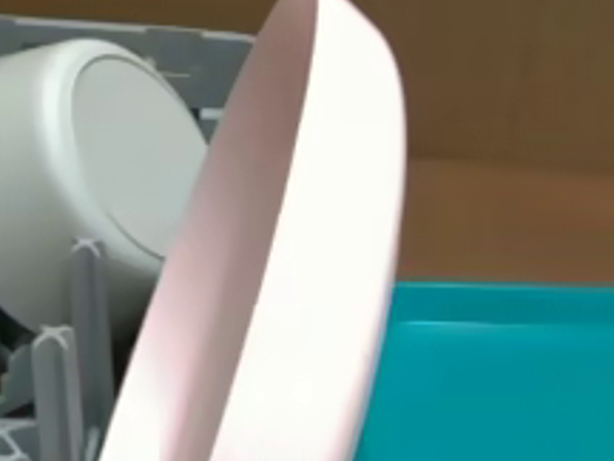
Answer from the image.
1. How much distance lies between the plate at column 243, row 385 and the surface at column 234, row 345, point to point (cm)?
Around 13.4 cm.
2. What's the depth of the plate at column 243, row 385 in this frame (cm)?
Around 11.7 cm.
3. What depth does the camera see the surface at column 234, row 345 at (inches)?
Around 9.9 in.
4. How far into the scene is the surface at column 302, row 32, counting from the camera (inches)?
Around 7.6 in.
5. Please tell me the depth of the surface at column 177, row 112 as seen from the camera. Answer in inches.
Around 14.4 in.
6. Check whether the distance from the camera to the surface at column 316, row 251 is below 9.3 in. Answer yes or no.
Yes.
